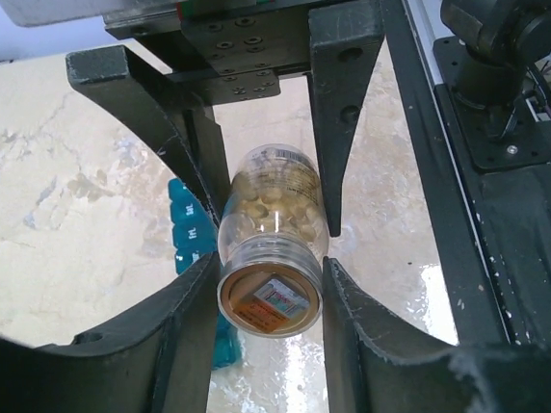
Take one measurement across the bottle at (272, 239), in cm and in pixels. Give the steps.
Real span ≈ 4.8 cm
Opposite edges: (219, 235), (327, 245)
Apparent span = √((327 − 219)² + (245 − 235)²) = 108 px
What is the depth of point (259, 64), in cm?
15.3
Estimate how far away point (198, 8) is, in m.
0.112
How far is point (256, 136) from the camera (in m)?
0.449
